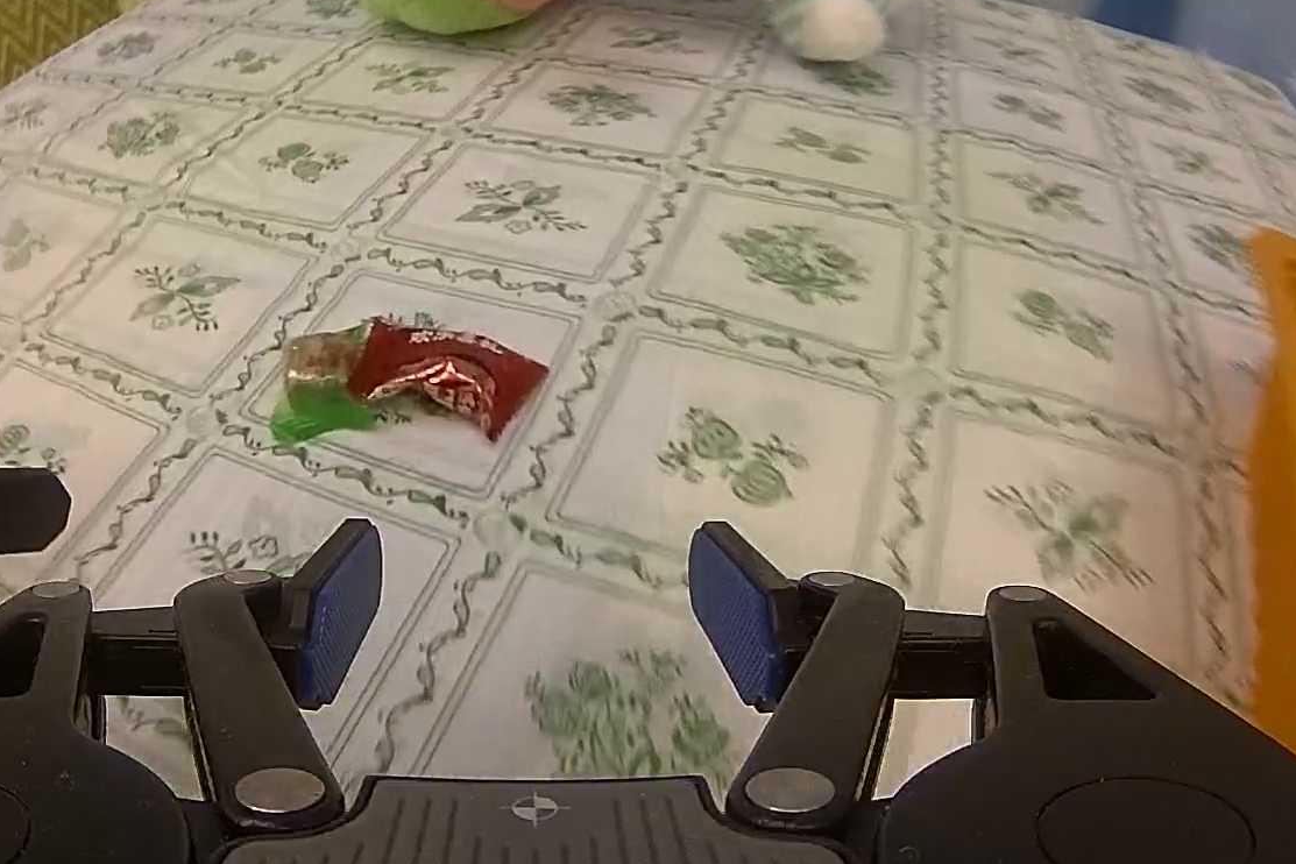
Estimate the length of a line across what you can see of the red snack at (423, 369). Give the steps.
True size: about 5.0 cm
Edge pixels: (362, 351), (525, 400)
Size in the image = sqrt((525 - 362)^2 + (400 - 351)^2) = 170 px
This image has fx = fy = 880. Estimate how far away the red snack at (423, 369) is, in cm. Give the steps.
Depth = focal length * true size / size in the image = 880 * 5.0 / 170 = 25.9 cm
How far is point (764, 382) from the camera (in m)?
0.25
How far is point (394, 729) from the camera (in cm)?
17.8
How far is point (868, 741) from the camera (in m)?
0.06
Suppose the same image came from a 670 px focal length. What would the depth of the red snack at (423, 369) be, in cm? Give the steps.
Depth = focal length * true size / size in the image = 670 * 5.0 / 170 = 19.7 cm
